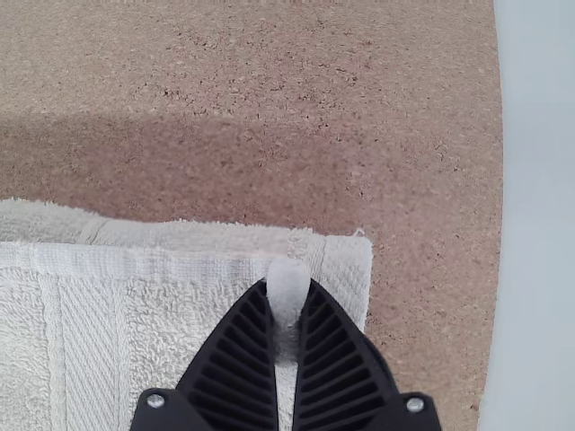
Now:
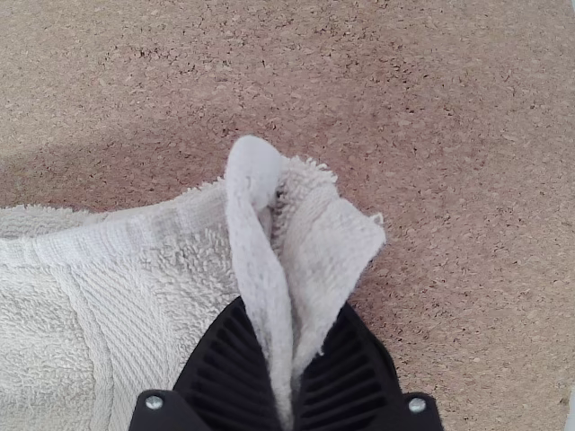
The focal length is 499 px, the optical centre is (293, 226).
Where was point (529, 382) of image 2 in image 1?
[443, 386]
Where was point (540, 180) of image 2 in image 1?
[456, 226]
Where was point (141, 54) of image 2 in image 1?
[160, 91]
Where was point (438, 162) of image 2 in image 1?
[378, 205]
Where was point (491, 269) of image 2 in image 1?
[413, 290]
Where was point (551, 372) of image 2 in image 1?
[462, 379]
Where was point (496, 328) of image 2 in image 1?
[416, 337]
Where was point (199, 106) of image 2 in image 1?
[202, 140]
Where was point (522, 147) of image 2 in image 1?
[444, 200]
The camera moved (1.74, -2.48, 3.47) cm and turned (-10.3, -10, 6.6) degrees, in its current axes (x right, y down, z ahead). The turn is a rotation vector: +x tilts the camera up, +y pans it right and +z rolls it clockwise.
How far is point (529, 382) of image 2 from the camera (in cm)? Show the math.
Same point in image 1: (443, 386)
Lens distortion: too large to triangulate
Depth ~ 12.1 cm
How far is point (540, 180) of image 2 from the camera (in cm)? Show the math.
Same point in image 1: (456, 226)
Lens distortion: too large to triangulate
Depth ~ 11.9 cm
